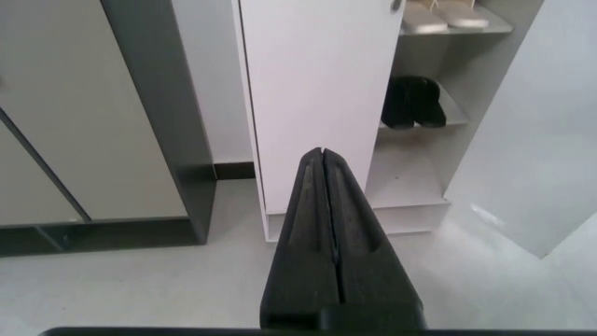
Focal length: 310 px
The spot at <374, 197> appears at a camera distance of 34 inches.
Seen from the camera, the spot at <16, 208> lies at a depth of 30 inches.
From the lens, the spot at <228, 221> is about 39 inches away.
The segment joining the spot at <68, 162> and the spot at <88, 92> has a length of 8 inches.
